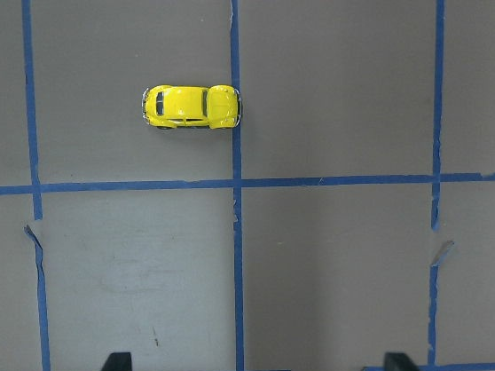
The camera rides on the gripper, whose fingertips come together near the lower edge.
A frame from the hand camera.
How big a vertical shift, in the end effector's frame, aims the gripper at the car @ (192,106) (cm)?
Up 14.4 centimetres.
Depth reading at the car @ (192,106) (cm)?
About 44.9 centimetres.
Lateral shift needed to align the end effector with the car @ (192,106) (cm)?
Left 4.6 centimetres.
